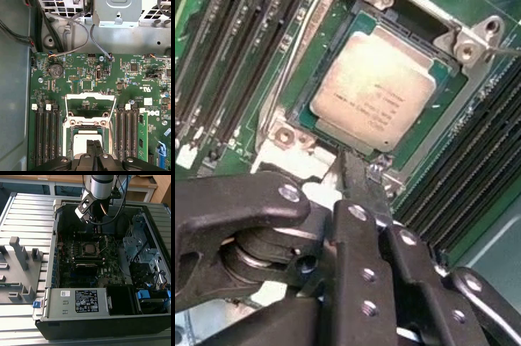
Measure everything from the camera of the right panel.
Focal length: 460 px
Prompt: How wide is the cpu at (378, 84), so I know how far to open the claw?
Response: 43 mm

